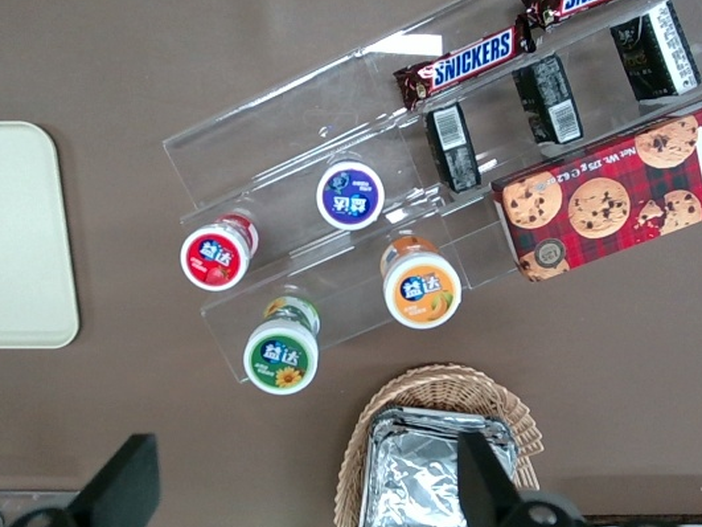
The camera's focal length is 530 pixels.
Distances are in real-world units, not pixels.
**Distance of pixel x=89, y=57 relative to pixel x=421, y=294?**
0.428 m

**For my depth test, please say which of pixel x=421, y=294 and pixel x=113, y=174 is the farther object.**
pixel x=113, y=174

**Tell me the distance from the camera to pixel x=583, y=102.**
0.540 m

